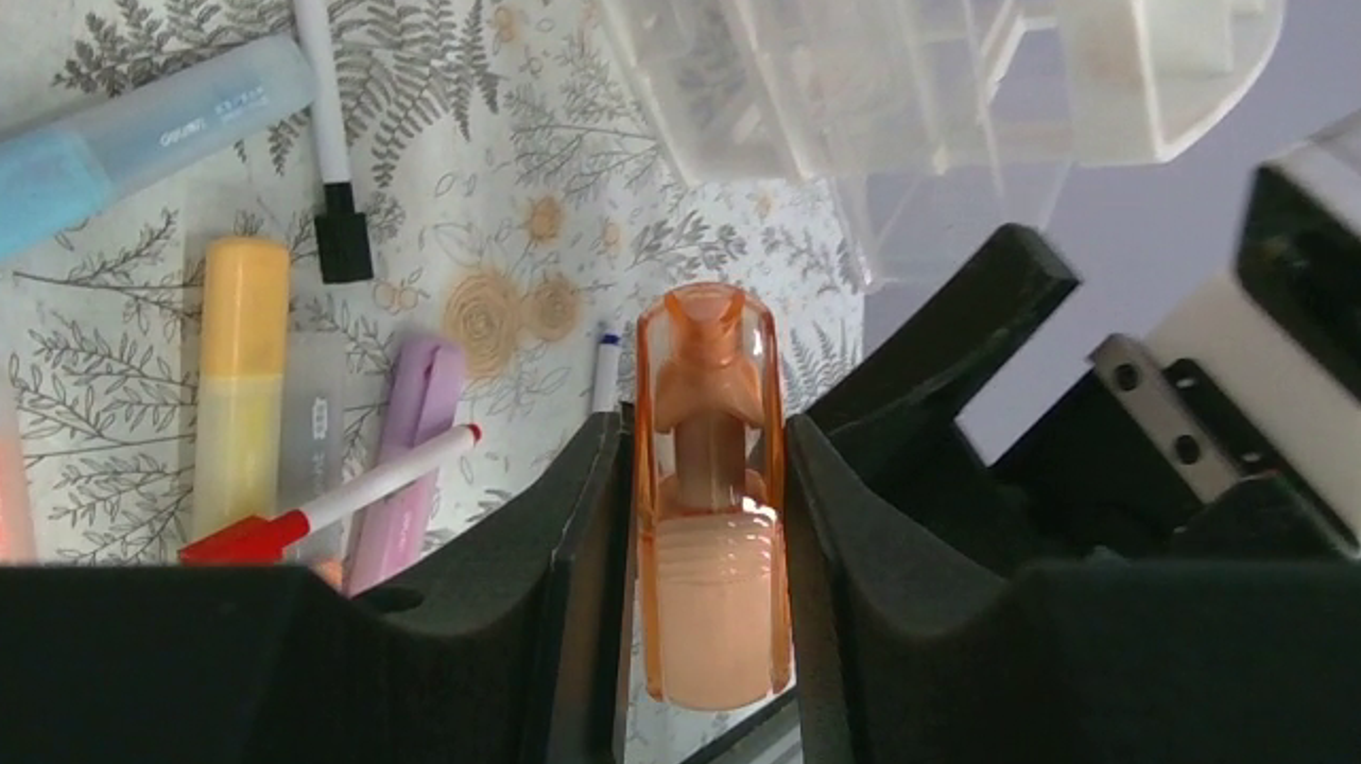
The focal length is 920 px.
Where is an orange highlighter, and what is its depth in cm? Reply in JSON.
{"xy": [705, 400], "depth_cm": 13.3}
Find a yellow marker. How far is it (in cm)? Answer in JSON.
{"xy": [249, 262], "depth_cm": 26.4}
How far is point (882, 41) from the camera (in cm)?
38.8
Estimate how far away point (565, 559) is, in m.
0.082
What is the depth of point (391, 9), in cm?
32.4
